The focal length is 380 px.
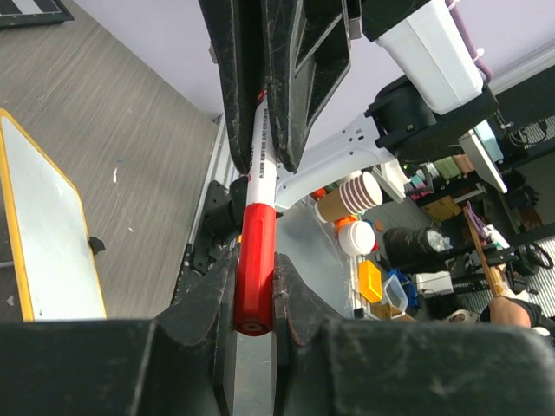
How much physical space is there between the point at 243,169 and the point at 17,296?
1.268 ft

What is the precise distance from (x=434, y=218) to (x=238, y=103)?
4.69m

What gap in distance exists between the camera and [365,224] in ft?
3.46

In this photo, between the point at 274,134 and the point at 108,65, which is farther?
the point at 108,65

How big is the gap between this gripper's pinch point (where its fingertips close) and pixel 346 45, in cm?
10.9

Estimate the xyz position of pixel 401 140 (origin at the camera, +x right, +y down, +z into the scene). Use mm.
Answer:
(149, -81, 461)

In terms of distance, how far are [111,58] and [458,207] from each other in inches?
168.36

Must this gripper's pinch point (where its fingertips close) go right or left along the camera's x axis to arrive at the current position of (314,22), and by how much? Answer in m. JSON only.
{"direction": "right", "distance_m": 0.026}

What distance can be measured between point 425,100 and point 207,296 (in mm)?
395

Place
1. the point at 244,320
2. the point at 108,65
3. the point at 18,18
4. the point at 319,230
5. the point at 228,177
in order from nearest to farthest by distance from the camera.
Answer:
the point at 244,320 → the point at 18,18 → the point at 108,65 → the point at 228,177 → the point at 319,230

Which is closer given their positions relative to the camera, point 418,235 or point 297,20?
point 297,20

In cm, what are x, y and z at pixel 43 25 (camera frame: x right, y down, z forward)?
(-36.8, -28.7, 56.6)

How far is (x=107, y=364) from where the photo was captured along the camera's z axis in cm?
3.2

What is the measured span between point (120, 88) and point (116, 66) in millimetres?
50

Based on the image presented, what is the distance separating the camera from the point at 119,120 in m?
0.61

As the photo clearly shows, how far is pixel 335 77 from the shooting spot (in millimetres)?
176

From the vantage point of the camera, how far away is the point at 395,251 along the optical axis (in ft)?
10.99

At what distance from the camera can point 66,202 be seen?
40.5cm

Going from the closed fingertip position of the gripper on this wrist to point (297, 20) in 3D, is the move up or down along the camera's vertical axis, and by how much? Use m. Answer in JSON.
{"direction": "up", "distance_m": 0.084}

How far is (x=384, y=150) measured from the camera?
47.9cm

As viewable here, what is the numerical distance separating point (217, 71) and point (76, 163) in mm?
373

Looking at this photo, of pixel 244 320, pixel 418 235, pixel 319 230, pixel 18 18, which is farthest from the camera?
pixel 418 235

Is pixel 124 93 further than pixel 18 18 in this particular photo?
Yes

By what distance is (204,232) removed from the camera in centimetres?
64.8

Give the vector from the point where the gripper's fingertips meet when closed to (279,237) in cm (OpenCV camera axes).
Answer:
(1.4, 4.6, 68.9)

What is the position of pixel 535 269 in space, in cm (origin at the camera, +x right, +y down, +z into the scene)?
(218.5, 52.7, 327.0)

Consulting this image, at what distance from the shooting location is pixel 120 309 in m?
0.48
